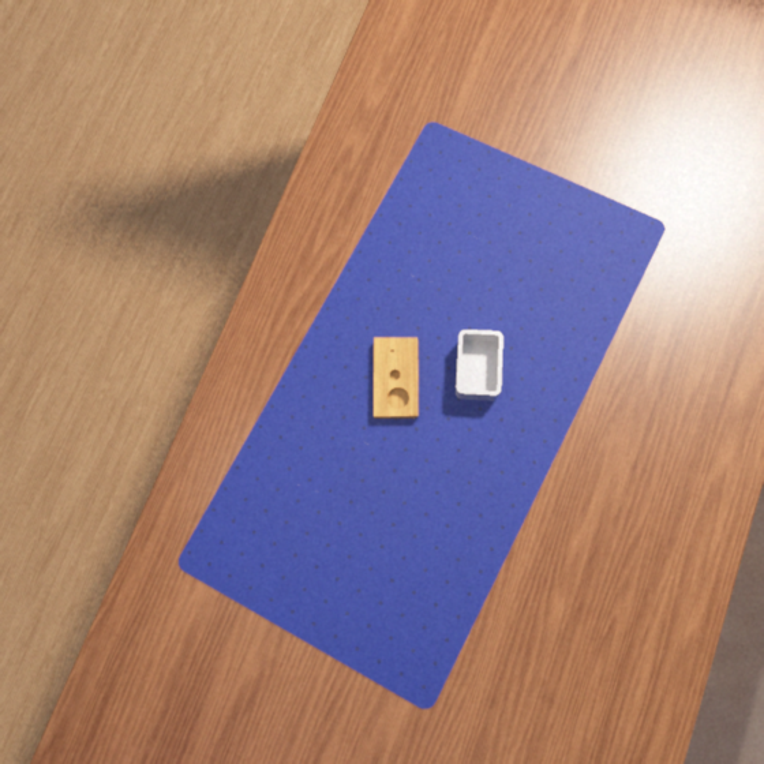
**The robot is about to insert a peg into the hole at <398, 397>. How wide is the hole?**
Approx. 25 mm

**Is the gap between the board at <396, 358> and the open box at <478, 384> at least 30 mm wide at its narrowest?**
Yes

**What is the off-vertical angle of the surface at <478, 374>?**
Approx. 90 degrees

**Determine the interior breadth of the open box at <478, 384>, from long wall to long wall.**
Approx. 41 mm

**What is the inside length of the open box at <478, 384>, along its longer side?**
Approx. 66 mm

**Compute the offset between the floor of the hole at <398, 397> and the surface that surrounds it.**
Approx. 12 mm

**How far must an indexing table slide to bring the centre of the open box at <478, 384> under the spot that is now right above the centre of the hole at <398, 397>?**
Approx. 99 mm

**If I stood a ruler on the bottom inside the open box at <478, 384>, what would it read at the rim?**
Approx. 28 mm

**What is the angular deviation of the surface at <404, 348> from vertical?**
Approx. 90 degrees

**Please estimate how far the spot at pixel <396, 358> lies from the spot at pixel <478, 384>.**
Approx. 99 mm

